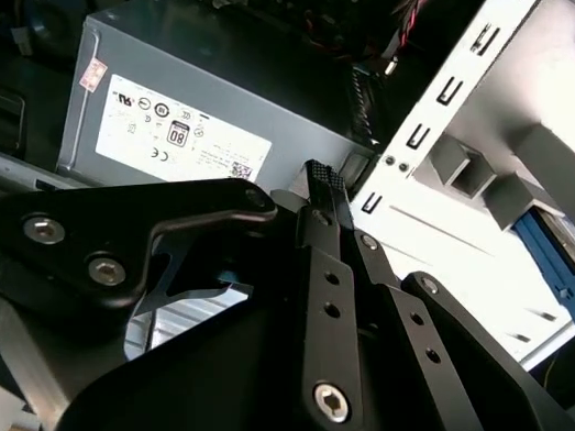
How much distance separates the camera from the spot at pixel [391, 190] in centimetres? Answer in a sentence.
The spot at pixel [391, 190] has a depth from the camera of 19.9 centimetres.
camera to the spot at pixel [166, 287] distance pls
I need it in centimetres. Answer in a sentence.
Relative to the camera, the spot at pixel [166, 287] sits at a depth of 9.8 centimetres.
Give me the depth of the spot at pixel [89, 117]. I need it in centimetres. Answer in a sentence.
In camera coordinates, the spot at pixel [89, 117] has a depth of 20.4 centimetres.
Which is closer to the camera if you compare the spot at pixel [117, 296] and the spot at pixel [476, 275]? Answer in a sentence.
Of the spot at pixel [117, 296] and the spot at pixel [476, 275], the lower depth value goes to the spot at pixel [117, 296].
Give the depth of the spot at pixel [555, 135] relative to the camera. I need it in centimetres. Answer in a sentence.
Relative to the camera, the spot at pixel [555, 135] sits at a depth of 33.3 centimetres.
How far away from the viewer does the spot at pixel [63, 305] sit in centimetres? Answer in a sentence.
The spot at pixel [63, 305] sits 6.8 centimetres from the camera.
